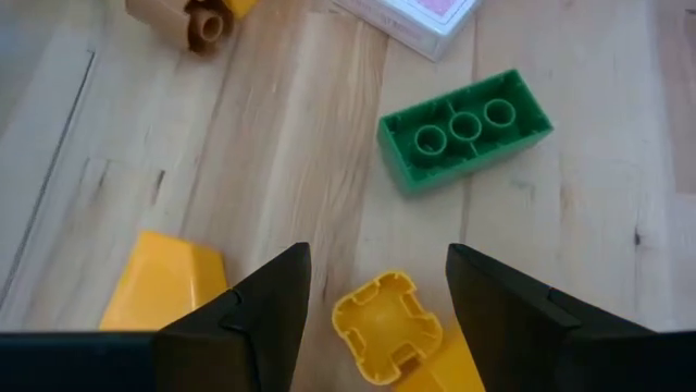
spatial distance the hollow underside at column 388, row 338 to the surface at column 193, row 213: 99 millimeters
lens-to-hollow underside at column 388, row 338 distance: 137 millimeters
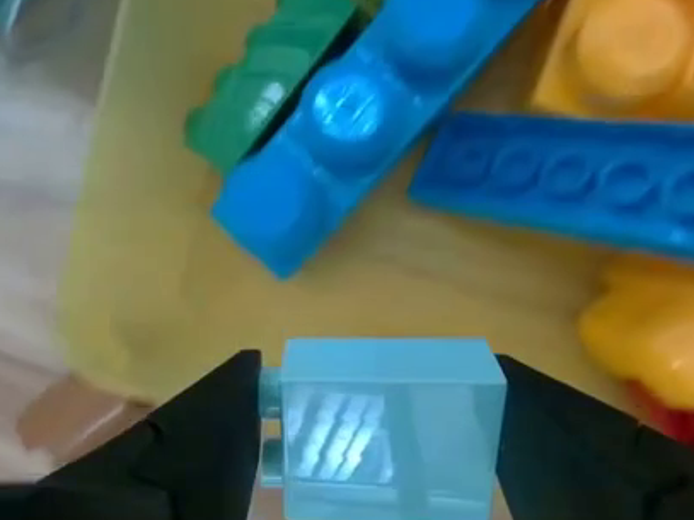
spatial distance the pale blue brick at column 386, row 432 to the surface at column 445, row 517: 20 millimeters
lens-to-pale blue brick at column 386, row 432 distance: 93 millimeters
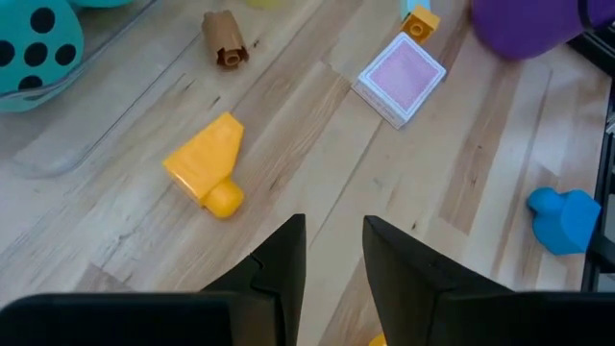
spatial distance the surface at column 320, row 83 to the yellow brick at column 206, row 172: 153 millimeters
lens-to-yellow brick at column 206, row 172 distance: 222 millimeters
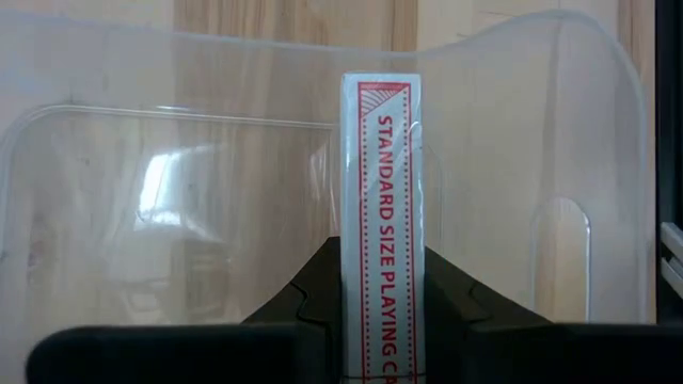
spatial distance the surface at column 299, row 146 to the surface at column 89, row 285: 96 millimeters
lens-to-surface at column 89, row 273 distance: 130 millimeters
